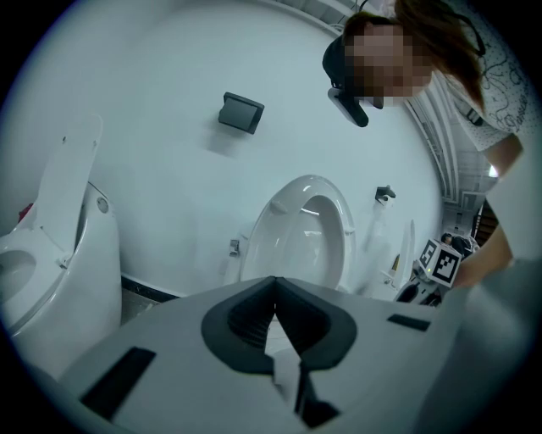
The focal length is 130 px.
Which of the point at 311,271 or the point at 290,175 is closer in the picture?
the point at 311,271

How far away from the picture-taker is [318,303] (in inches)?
2.49

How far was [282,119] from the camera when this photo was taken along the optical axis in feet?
1.826

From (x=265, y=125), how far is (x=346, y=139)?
52.8 cm

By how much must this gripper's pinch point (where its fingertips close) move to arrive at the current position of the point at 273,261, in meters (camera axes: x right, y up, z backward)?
(-0.004, -0.051, -0.178)

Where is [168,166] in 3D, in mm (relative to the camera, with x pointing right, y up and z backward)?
(-458, 222, -456)

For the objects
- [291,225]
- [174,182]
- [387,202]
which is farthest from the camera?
[387,202]

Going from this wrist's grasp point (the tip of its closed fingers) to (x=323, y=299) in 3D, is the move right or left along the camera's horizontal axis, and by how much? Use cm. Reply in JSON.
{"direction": "right", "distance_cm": 2.3}

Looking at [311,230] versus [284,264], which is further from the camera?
[311,230]

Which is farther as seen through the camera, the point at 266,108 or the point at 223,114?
the point at 266,108

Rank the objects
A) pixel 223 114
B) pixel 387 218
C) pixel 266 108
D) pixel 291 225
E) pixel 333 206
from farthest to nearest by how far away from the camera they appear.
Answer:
1. pixel 387 218
2. pixel 266 108
3. pixel 223 114
4. pixel 333 206
5. pixel 291 225

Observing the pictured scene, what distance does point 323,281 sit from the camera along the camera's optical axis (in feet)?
1.202

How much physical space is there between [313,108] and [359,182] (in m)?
0.549

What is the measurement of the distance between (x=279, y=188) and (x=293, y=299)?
0.560 metres

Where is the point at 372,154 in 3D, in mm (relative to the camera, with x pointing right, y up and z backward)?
(748, 464, -759)

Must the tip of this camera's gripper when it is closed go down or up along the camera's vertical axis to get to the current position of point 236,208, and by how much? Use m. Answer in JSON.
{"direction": "up", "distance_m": 0.092}

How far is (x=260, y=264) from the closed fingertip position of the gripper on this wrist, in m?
0.177

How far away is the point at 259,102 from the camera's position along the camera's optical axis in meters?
0.512

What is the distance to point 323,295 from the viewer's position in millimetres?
73

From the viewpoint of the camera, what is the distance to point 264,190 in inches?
23.08

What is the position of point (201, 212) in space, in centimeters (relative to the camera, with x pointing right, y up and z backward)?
(-31.1, 1.9, -52.5)

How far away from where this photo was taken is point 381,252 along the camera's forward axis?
0.980 meters

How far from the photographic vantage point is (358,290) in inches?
38.16

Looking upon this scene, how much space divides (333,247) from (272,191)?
36.4 centimetres

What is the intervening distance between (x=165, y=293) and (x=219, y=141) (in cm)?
82.9

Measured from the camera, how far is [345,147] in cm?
68.1

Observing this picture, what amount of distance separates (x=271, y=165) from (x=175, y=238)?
1.849 ft
